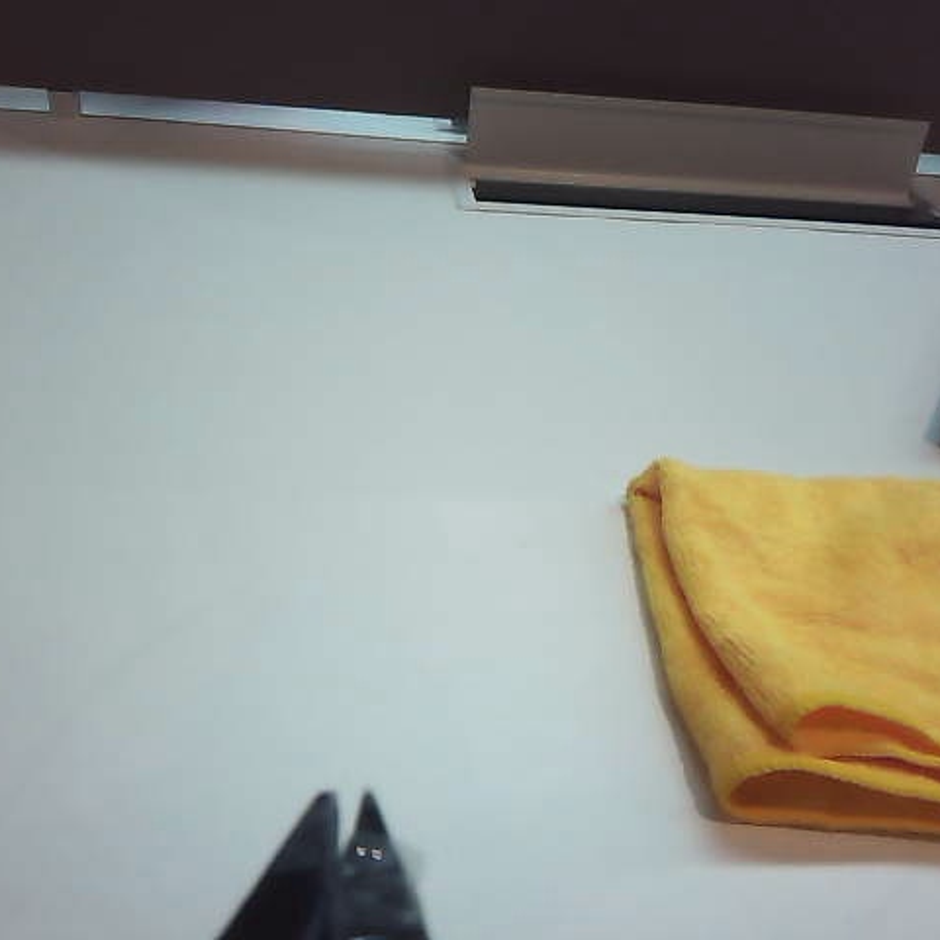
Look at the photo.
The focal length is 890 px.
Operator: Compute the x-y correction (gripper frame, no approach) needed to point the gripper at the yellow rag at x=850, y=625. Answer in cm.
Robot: 14.4 centimeters to the right / 10.6 centimeters down
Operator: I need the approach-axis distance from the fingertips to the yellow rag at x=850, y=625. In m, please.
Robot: about 0.168 meters
